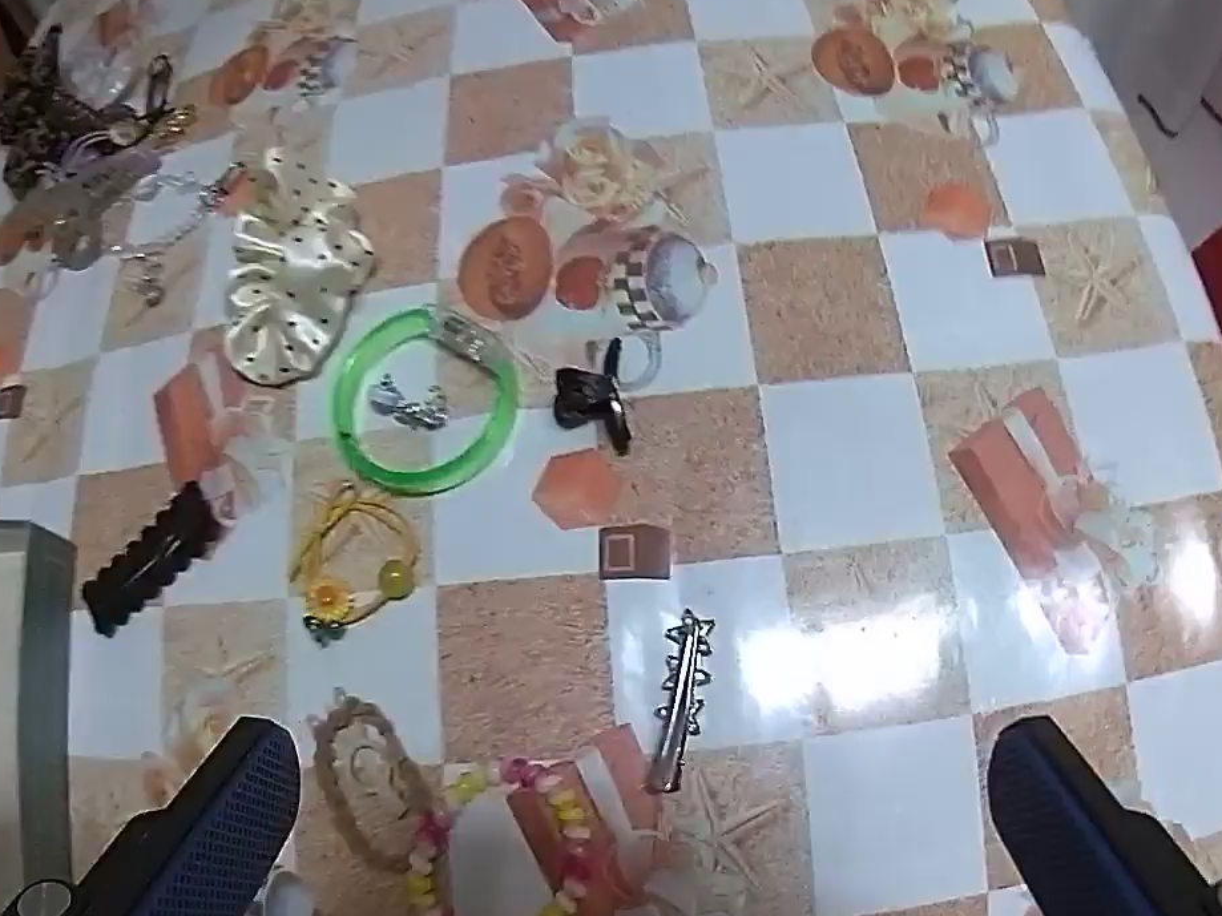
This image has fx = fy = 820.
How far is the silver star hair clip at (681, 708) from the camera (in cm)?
29.0
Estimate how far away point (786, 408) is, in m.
0.307
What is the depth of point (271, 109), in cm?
38.7
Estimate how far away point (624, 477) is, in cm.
30.5
